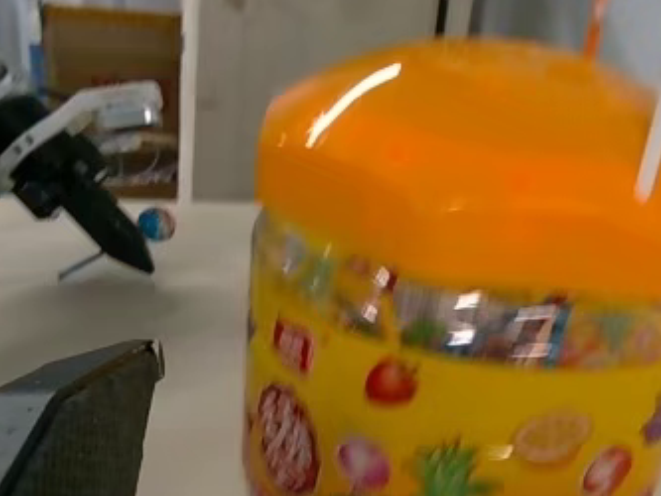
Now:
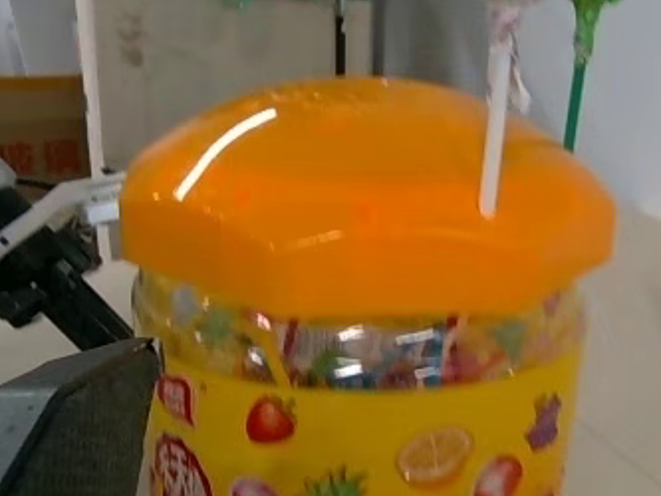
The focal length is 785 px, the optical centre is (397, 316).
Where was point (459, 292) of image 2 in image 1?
[603, 277]
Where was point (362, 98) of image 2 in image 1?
[518, 63]
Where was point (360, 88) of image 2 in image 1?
[513, 52]
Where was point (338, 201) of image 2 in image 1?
[493, 168]
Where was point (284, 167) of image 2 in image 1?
[438, 127]
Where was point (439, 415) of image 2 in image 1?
[562, 398]
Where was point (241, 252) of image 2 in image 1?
[385, 209]
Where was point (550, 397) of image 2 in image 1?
out of view
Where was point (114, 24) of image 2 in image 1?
out of view
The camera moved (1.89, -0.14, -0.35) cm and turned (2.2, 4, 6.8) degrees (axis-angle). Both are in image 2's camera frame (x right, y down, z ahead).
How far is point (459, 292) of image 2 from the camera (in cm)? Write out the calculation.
In image 1: (603, 277)
Lens distortion: small
With the camera's turn undone = (603, 277) rotated by (-2.2, -4, -6.8) degrees = (541, 287)
Parallax in x = 541 - 459 = 82 px
Pixels from centre = 541 - 397 = 144 px
Depth = (focal length * move right - pixels from centre * move ahead) / parallax = (785 * 1.89 - 144 * (-0.35)) / 82 = (1483.65 - (-50.4)) / 82 = 1534.05 / 82 = 18.7 cm
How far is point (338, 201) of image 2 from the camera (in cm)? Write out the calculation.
In image 1: (493, 168)
Lens distortion: small
With the camera's turn undone = (493, 168) rotated by (-2.2, -4, -6.8) degrees = (421, 193)
Parallax in x = 421 - 338 = 83 px
Pixels from centre = 421 - 397 = 24 px
Depth = (focal length * move right - pixels from centre * move ahead) / parallax = (785 * 1.89 - 24 * (-0.35)) / 83 = (1483.65 - (-8.4)) / 83 = 1492.05 / 83 = 18.0 cm
